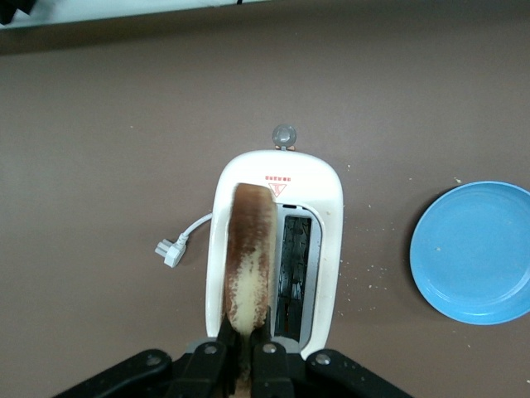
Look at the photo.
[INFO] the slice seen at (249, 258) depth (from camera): 14cm
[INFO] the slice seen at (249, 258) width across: 2cm
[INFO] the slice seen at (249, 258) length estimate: 7cm
